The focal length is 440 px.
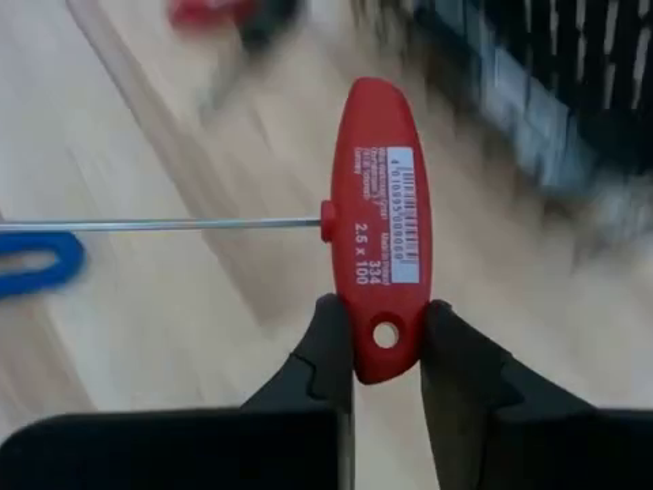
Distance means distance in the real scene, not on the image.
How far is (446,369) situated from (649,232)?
0.284 meters

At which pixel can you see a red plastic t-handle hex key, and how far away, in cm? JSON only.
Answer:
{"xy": [381, 217], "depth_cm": 9.7}

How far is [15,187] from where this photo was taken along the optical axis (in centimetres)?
19.4

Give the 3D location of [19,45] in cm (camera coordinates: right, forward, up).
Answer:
(-15.5, 23.1, 10.1)

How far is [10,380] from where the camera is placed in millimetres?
159

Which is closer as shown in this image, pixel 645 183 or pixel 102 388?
pixel 102 388

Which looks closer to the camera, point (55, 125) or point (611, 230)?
point (55, 125)

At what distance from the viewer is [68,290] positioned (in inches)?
7.06

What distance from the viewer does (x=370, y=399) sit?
0.191 meters

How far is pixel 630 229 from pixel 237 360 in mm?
254

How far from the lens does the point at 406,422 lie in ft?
0.621

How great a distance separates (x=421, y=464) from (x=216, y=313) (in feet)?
0.354

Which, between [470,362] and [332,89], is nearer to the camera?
[470,362]

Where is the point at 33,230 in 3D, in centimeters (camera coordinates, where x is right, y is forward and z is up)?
(-11.9, 18.6, 0.6)

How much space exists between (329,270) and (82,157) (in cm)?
12.7

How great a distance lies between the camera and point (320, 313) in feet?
0.302

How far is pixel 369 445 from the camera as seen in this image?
18.1 centimetres

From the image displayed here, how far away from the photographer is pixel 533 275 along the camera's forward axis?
9.97 inches
